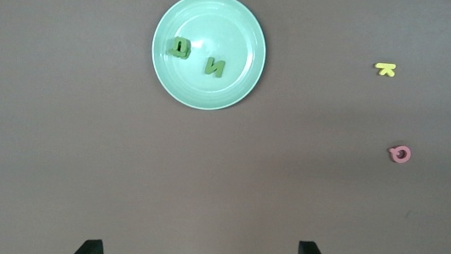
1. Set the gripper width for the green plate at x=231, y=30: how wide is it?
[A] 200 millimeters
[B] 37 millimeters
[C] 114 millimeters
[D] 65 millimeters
A
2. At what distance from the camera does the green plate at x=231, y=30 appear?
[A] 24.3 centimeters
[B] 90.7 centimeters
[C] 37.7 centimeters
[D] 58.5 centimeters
D
